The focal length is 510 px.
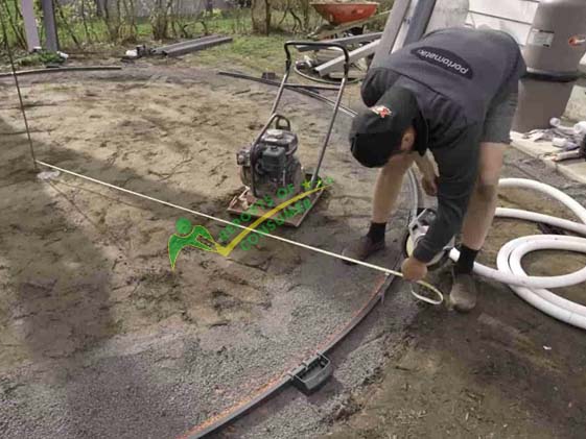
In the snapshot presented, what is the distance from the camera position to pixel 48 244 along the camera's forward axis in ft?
9.33

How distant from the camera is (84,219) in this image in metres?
3.11

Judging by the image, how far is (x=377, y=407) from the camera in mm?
2003

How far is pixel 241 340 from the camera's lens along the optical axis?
2.27 meters

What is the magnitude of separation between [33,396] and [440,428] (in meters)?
1.55

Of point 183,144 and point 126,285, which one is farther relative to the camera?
point 183,144

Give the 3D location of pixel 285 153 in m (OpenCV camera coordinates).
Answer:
(-0.05, -0.38, 2.95)

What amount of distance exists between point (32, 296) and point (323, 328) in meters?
1.43

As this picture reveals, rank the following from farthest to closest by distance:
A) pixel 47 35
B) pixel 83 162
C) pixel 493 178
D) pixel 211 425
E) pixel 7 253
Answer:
pixel 47 35
pixel 83 162
pixel 7 253
pixel 493 178
pixel 211 425

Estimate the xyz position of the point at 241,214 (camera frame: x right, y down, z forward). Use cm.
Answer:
(-32, -3, 316)

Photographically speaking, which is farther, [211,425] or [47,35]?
[47,35]

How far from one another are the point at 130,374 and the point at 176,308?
46 centimetres

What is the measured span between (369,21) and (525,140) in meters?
4.12

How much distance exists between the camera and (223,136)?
444cm

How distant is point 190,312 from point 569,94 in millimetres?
3850

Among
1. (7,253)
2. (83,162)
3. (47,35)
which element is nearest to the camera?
(7,253)

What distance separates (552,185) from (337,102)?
5.89 ft

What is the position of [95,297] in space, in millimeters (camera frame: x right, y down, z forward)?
(-979, 389, 2462)

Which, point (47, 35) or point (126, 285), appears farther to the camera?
point (47, 35)

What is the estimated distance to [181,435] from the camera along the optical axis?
182cm

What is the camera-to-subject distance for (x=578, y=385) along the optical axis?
7.07 feet

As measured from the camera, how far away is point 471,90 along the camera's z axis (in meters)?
1.90

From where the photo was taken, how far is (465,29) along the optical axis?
7.38 feet
